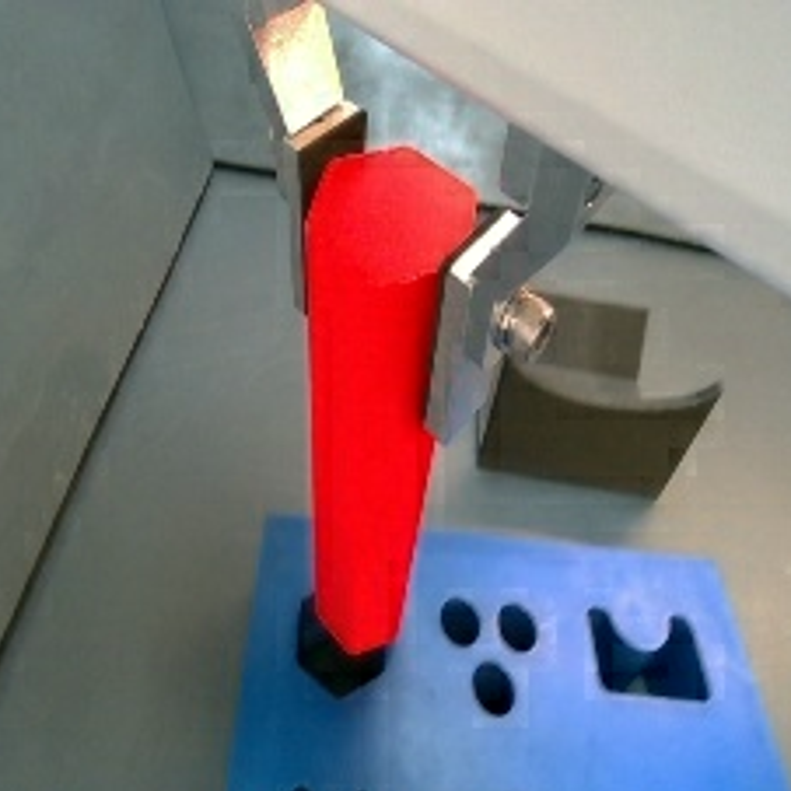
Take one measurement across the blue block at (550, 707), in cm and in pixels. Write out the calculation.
Actual span ≈ 22.7 cm
Opposite edges: (243, 707), (761, 707)
Span in pixels = 761 - 243 = 518 px
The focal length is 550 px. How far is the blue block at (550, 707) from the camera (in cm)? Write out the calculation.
Distance from the camera = focal length × actual span / span in pixels = 550 × 22.7 / 518 = 24.1 cm
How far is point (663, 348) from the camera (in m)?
0.432
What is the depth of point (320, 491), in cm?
17.4
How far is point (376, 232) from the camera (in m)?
0.121
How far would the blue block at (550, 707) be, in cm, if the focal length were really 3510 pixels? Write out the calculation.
Distance from the camera = focal length × actual span / span in pixels = 3510 × 22.7 / 518 = 153.8 cm
